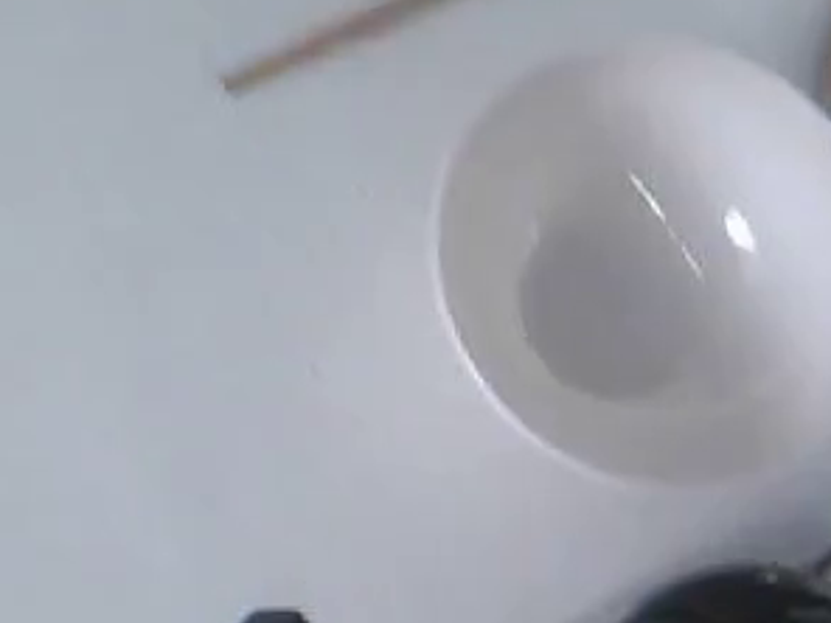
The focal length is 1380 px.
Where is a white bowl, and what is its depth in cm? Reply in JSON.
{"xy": [672, 279], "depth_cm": 35.9}
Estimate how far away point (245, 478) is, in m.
0.33
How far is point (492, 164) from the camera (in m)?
0.33
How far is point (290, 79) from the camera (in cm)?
36.0
